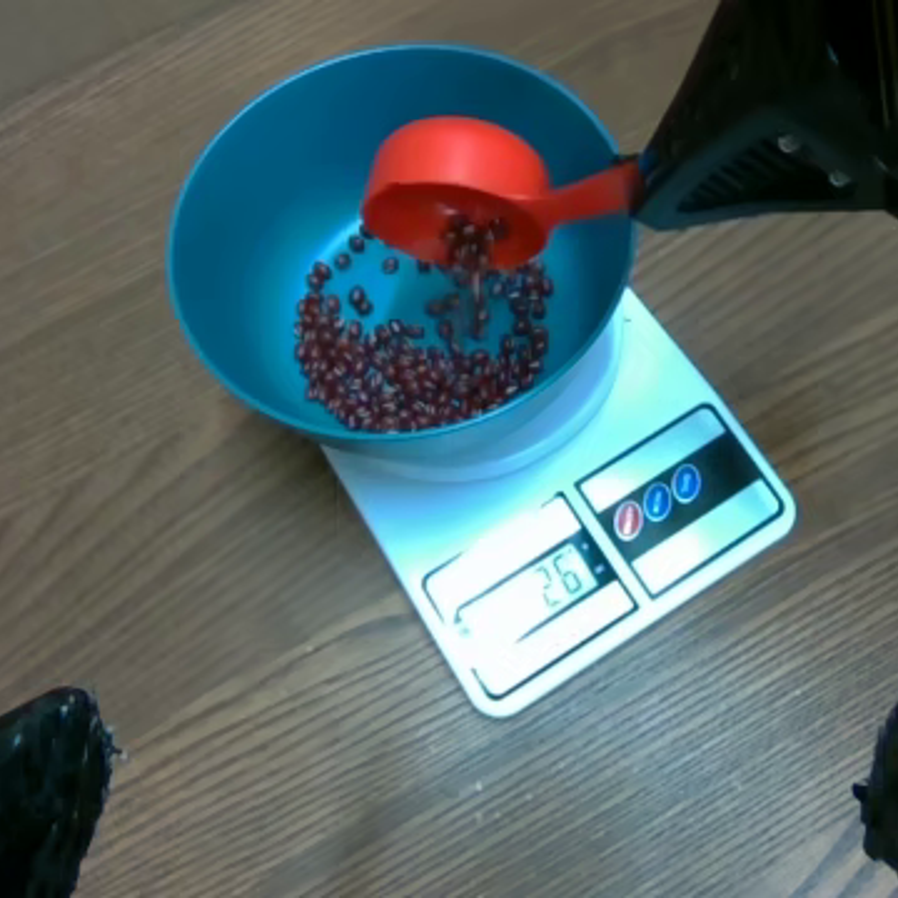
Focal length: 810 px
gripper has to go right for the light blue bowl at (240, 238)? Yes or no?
no
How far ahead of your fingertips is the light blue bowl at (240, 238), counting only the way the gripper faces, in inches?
9.9 in or so.
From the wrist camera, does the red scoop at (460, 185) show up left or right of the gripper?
Confirmed: left.
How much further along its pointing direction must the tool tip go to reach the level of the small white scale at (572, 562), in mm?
Approx. 200 mm.
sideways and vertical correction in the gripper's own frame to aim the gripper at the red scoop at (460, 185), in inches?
Shift 0.5 in left and 1.4 in up.
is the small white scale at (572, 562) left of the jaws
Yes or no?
no
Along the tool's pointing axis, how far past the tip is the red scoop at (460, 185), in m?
Around 0.189 m forward.
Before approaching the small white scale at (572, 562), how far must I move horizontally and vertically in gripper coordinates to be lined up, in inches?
Go 1.1 in right and 4.3 in down.
